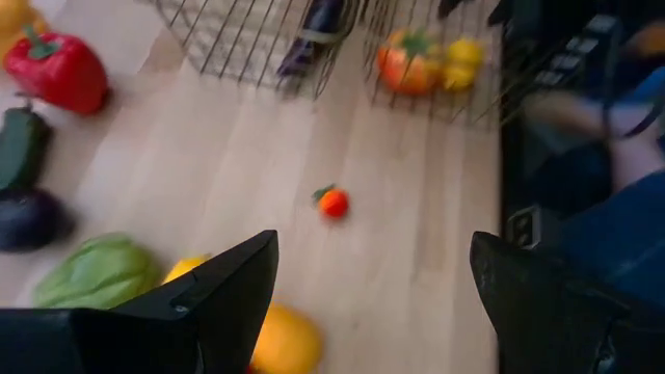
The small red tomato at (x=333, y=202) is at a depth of 0.35 meters.
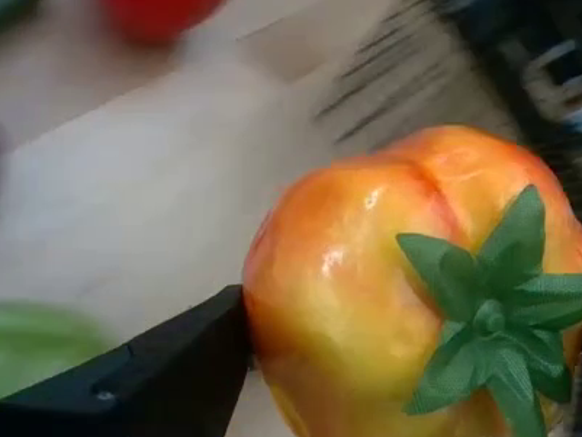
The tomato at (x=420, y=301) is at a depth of 0.08 meters.
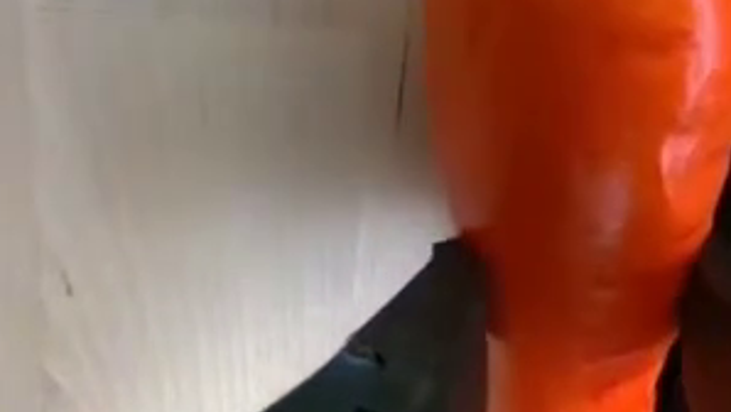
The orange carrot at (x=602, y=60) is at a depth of 0.08 meters.
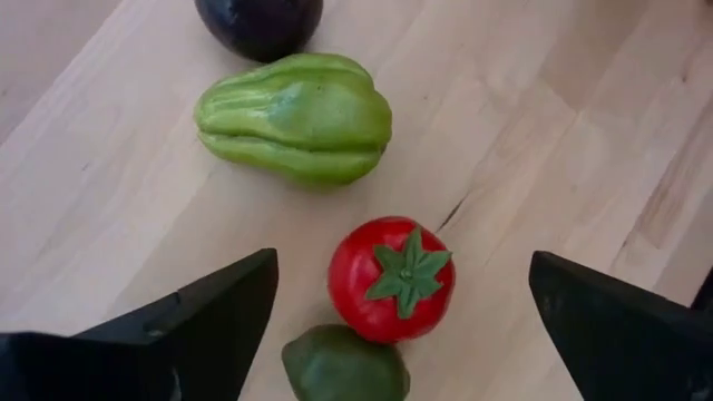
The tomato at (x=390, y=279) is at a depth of 0.17 meters.
